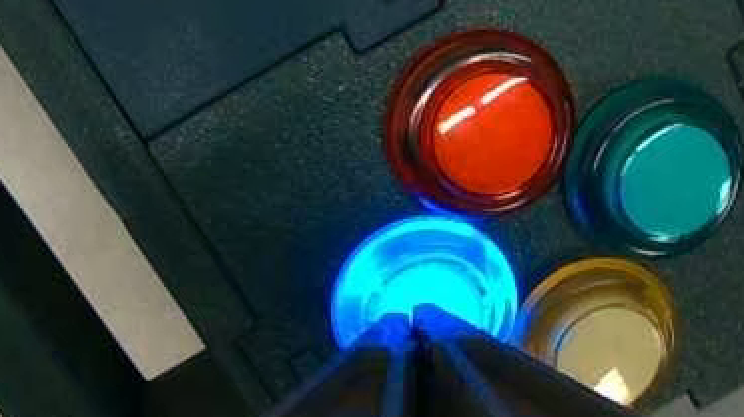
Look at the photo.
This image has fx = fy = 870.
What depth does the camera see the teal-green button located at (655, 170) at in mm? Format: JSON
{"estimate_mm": 146}
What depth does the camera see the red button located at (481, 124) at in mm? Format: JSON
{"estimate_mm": 140}
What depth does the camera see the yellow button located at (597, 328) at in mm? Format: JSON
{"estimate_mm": 154}
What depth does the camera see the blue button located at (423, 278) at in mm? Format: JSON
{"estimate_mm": 146}
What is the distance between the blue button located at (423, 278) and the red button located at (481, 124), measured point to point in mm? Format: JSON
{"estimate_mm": 28}
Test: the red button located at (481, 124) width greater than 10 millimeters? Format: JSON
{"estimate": true}
